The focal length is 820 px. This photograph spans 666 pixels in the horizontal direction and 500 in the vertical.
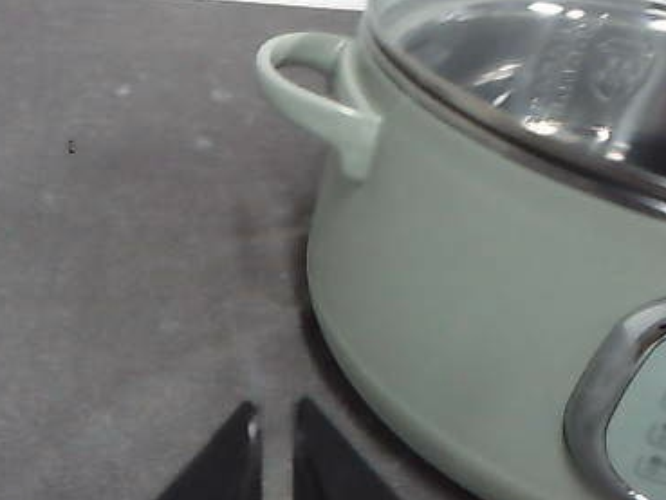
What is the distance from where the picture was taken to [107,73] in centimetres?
56.0

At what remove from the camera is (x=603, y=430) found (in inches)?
9.07

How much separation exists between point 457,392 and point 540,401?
1.08 inches

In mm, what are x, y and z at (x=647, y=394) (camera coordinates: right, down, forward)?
(82, 38, 220)

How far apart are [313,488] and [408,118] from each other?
0.544ft

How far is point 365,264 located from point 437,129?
59 millimetres

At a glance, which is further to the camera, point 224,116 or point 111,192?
point 224,116

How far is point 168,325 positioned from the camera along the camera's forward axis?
351 mm

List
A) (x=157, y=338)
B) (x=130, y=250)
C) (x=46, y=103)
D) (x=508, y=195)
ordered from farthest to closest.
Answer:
(x=46, y=103) → (x=130, y=250) → (x=157, y=338) → (x=508, y=195)

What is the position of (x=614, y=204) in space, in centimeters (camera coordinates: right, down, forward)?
(7.0, -1.1, 20.9)

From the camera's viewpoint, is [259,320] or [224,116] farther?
[224,116]

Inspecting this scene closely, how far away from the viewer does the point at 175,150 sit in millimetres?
482

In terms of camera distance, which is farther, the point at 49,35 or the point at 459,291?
the point at 49,35

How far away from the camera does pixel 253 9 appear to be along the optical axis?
28.32 inches

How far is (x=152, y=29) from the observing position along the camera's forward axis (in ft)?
2.102

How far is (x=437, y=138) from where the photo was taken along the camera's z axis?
24.0 centimetres

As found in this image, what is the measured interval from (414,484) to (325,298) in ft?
0.242

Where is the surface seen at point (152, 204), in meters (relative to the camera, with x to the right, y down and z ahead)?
(-0.095, -0.024, 0.428)

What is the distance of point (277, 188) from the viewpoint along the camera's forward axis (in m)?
0.462

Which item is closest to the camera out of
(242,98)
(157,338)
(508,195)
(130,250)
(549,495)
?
(508,195)

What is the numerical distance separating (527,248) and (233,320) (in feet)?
0.552

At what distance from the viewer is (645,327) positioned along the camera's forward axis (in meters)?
0.215

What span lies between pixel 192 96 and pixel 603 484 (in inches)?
15.42
